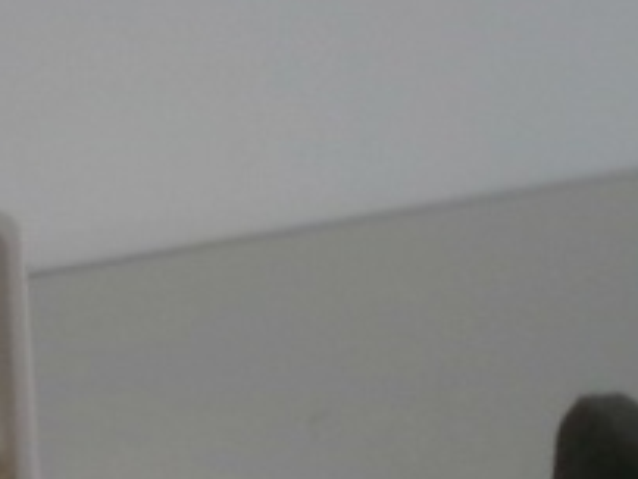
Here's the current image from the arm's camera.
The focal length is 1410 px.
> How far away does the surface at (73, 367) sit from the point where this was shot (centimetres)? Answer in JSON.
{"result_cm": 61.9}
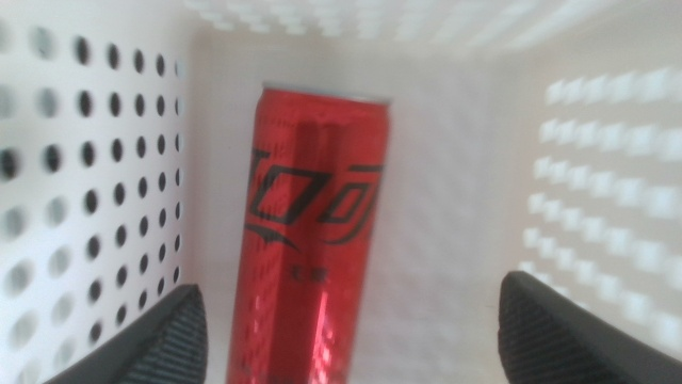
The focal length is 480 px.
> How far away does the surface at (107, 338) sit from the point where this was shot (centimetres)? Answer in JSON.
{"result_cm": 16.0}
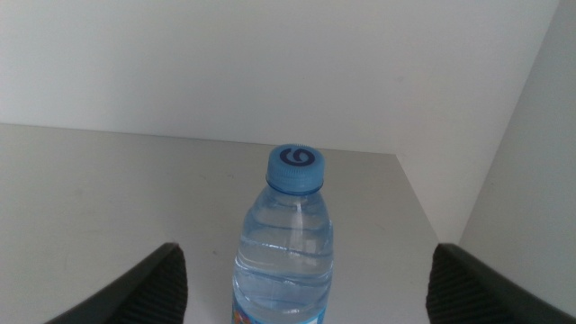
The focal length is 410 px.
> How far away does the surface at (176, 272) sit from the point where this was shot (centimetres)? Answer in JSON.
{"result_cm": 10.9}
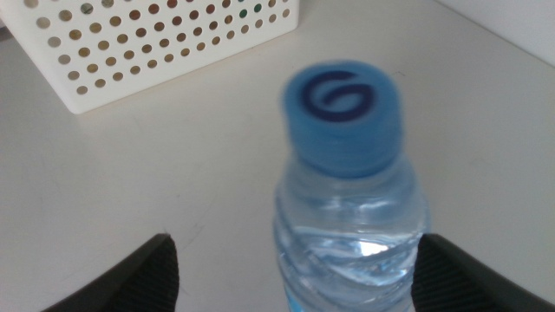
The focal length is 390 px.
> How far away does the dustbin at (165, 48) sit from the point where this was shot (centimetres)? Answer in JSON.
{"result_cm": 33.6}
